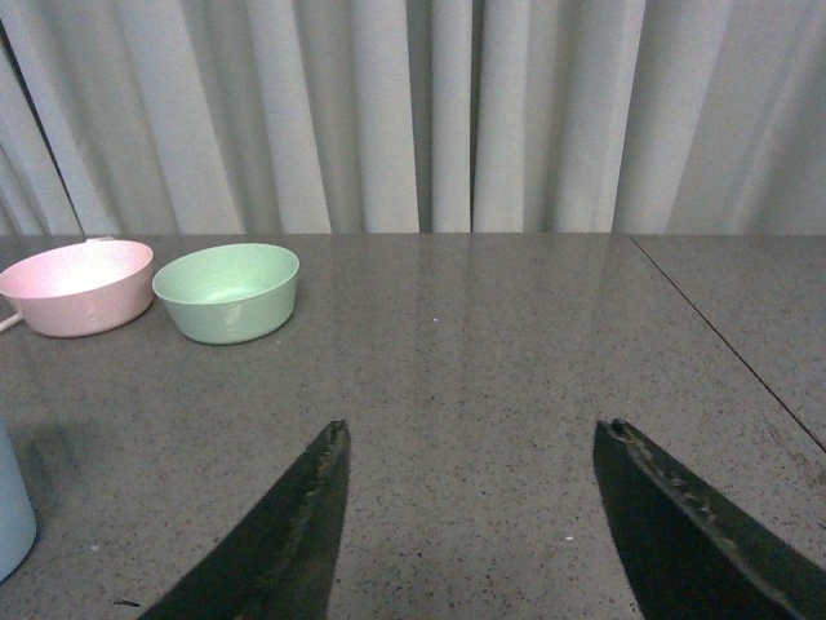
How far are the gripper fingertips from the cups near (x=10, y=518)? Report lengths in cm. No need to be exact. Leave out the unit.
25
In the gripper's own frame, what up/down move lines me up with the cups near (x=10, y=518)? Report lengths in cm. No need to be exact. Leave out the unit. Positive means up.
-13
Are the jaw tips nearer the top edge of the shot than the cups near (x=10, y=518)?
yes
